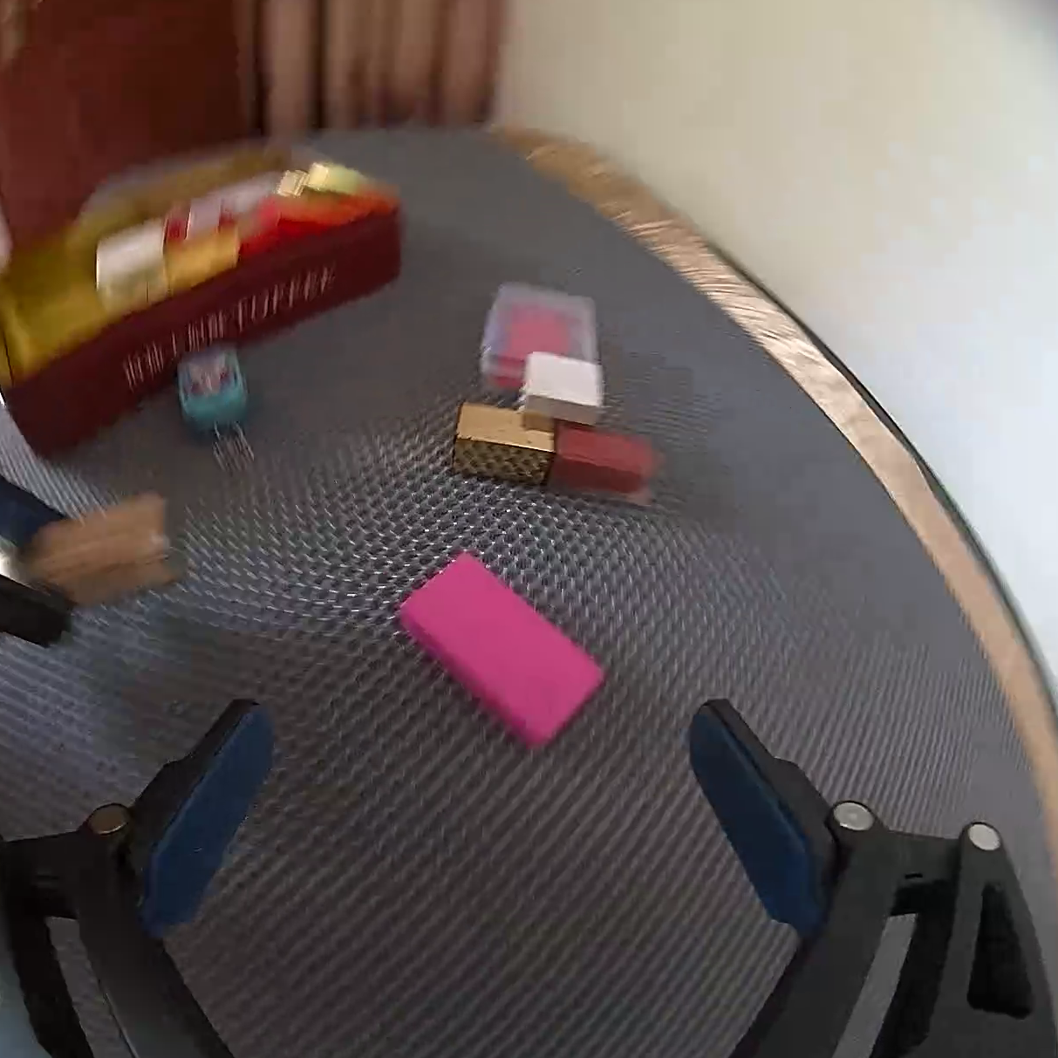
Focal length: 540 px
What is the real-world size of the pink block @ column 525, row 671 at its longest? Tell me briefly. Roughly 6.2 centimetres at its longest.
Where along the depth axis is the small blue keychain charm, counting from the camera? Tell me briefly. About 20.9 centimetres.
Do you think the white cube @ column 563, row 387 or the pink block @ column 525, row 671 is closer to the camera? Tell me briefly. Looks like the pink block.
